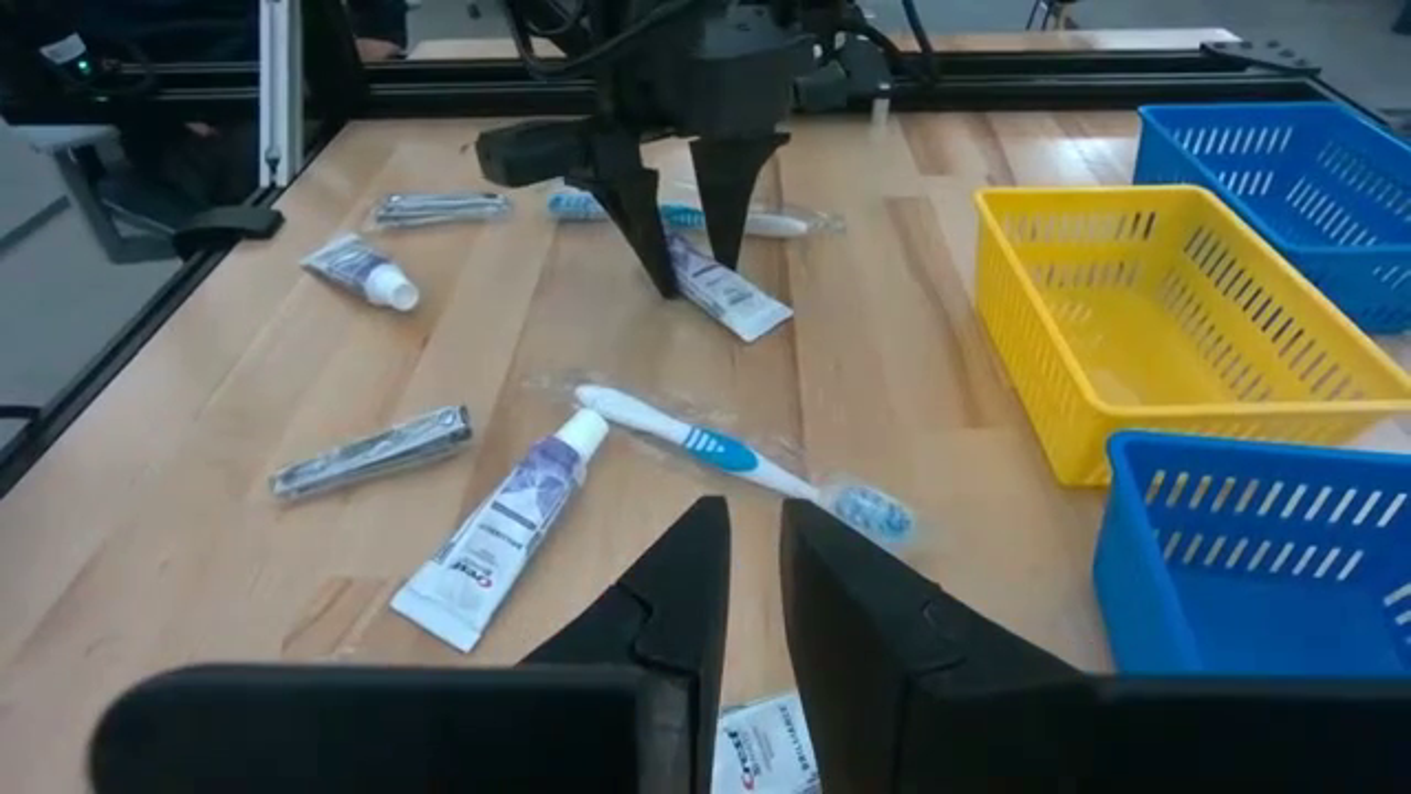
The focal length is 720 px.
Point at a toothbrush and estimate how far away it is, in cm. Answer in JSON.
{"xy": [874, 514], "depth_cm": 25.3}
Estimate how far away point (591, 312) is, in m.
0.374
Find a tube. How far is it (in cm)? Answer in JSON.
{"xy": [448, 598], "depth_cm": 24.8}
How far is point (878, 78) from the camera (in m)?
0.528
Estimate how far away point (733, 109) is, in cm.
28.3
